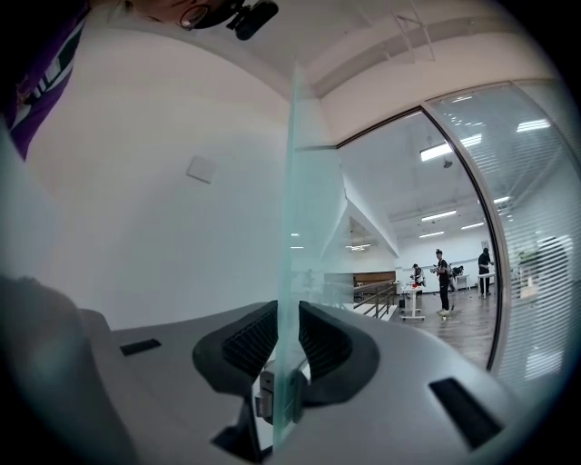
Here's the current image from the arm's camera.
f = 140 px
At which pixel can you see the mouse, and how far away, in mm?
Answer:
I'd need a view that shows the mouse, and this one doesn't.
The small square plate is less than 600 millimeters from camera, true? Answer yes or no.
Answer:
yes
